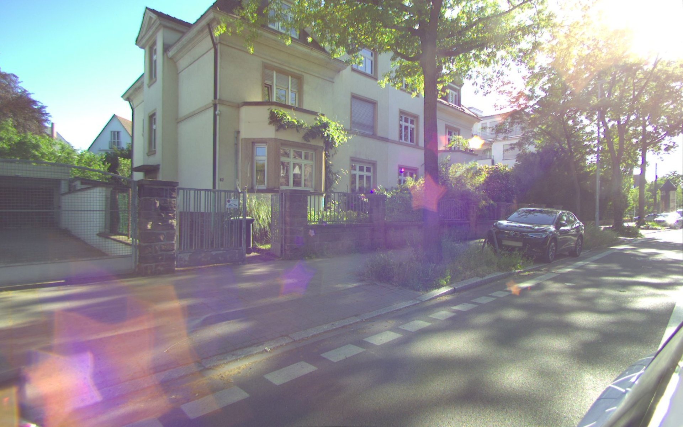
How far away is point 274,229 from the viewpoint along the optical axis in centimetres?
1005

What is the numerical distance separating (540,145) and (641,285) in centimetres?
3198

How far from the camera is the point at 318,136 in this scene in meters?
14.8

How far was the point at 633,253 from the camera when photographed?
12.9 m

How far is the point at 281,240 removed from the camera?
30.8 ft

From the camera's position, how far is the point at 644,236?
21.8 m

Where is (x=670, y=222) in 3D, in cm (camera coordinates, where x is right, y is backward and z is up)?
(3126, -3312, -114)

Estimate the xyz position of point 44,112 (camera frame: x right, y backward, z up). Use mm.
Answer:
(-33000, -39817, 10528)

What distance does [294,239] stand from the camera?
30.5ft

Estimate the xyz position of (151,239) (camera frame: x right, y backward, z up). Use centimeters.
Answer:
(-363, -692, -56)

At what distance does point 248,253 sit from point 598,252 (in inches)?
505

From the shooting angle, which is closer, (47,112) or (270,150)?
(270,150)

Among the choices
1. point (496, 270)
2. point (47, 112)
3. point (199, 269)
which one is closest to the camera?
point (199, 269)

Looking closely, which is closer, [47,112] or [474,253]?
[474,253]

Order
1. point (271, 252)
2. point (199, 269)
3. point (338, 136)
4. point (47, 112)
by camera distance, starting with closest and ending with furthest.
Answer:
point (199, 269) → point (271, 252) → point (338, 136) → point (47, 112)

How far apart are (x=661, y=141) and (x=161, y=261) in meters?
45.1

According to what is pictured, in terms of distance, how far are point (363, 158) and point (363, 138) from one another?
3.27 ft

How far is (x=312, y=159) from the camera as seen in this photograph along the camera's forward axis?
14745 millimetres

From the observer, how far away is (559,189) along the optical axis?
86.3ft

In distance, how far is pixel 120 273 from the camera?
22.6 feet

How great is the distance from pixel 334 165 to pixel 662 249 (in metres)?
13.7

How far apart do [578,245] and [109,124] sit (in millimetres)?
60471

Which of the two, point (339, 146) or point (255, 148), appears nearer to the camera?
point (255, 148)
